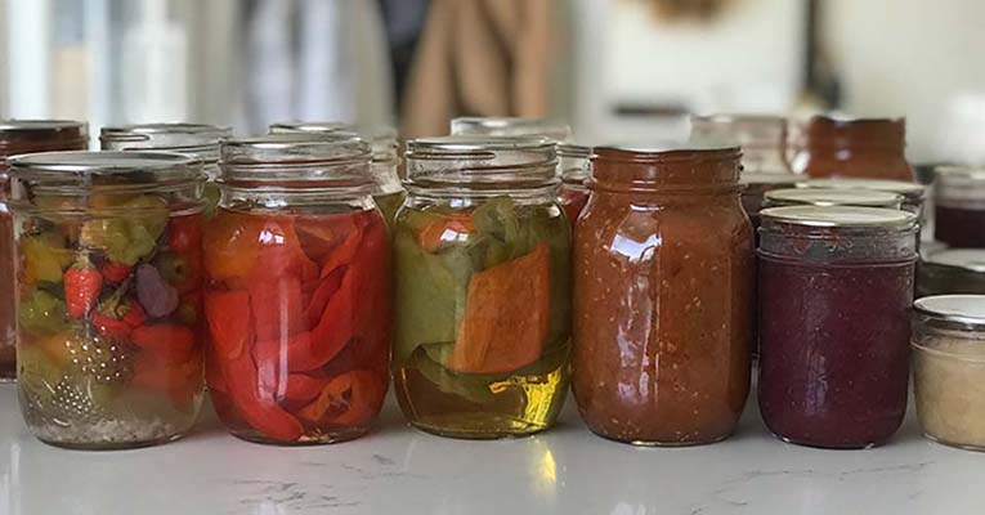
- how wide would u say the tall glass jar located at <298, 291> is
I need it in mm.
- Roughly 76 millimetres
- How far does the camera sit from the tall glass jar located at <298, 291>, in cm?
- Roughly 86.6 centimetres
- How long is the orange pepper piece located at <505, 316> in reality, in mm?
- Roughly 62 millimetres
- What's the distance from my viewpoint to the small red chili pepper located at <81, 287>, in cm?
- Roughly 85.8 centimetres
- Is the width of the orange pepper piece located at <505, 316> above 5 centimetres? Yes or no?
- No
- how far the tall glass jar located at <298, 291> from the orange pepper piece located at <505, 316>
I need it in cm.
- Roughly 8.8 centimetres
